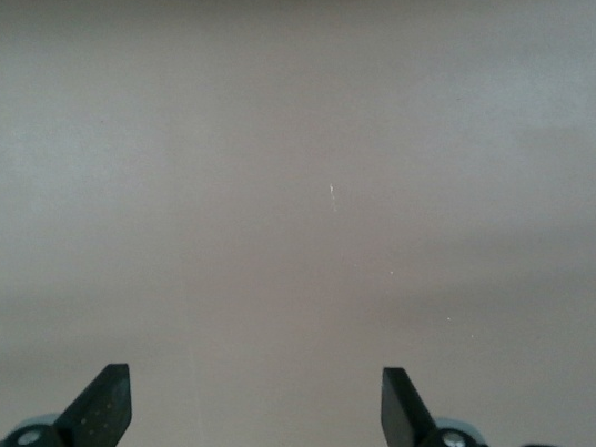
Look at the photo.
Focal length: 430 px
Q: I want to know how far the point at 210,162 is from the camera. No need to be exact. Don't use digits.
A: five hundred fifty-seven millimetres
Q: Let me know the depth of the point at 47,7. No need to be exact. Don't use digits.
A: five hundred thirty-two millimetres
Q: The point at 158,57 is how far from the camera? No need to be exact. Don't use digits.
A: five hundred forty-two millimetres
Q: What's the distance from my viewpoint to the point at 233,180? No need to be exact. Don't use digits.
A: five hundred sixty millimetres
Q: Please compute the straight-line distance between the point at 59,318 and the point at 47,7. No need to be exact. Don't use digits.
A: four hundred eight millimetres
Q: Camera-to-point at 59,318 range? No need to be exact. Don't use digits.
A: five hundred seventy-five millimetres
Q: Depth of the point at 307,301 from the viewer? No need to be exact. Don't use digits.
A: five hundred eighty millimetres
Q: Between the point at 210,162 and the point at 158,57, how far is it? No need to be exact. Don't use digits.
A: one hundred forty-nine millimetres
